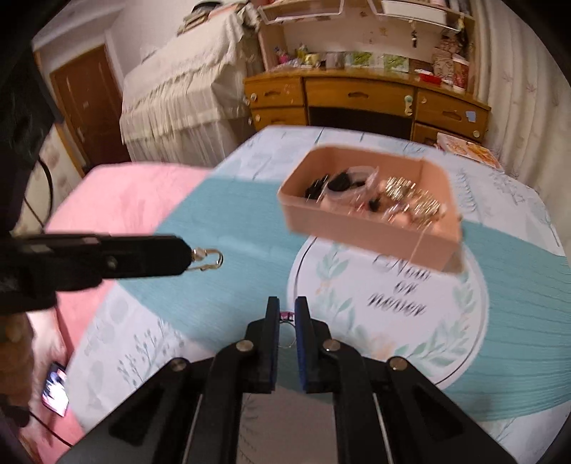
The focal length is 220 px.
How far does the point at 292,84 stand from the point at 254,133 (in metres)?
0.467

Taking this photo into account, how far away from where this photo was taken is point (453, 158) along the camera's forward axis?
11.69 inches

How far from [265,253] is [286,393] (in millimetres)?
137

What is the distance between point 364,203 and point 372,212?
2.4 centimetres

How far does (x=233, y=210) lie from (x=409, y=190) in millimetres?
229

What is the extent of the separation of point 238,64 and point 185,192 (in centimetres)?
92.0

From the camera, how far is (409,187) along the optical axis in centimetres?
23.9

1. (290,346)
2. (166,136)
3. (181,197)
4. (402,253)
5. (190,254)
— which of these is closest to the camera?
(190,254)

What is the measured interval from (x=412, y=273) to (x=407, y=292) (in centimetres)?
2.1

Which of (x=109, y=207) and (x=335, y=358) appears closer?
(x=335, y=358)

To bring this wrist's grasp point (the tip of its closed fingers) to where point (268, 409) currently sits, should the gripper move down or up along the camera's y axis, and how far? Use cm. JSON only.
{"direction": "down", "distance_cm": 8.6}

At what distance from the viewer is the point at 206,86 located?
88.5 cm

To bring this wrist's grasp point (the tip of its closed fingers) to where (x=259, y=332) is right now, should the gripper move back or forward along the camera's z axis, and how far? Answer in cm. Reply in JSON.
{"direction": "back", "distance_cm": 4.0}

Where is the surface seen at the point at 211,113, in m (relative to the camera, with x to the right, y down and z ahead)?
(-0.419, -0.746, 1.013)

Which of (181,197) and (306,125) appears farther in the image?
(306,125)

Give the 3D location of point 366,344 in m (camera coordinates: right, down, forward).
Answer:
(0.063, 0.077, 0.151)

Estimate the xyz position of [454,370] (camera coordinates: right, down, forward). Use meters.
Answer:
(0.138, 0.102, 0.116)

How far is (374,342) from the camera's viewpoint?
0.495 feet

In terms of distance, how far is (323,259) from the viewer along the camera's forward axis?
20.9 cm

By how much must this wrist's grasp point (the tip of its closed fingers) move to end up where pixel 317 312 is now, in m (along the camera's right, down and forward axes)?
(0.025, 0.019, 0.047)

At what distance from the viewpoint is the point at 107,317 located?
0.655ft

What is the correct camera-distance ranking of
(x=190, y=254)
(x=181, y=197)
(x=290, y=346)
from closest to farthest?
(x=190, y=254) → (x=290, y=346) → (x=181, y=197)

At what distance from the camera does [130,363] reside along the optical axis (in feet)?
0.525

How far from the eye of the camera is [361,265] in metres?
0.197

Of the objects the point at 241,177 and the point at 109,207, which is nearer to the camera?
the point at 241,177

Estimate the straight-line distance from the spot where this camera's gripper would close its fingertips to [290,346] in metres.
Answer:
0.054

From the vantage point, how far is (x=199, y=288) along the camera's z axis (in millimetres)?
210
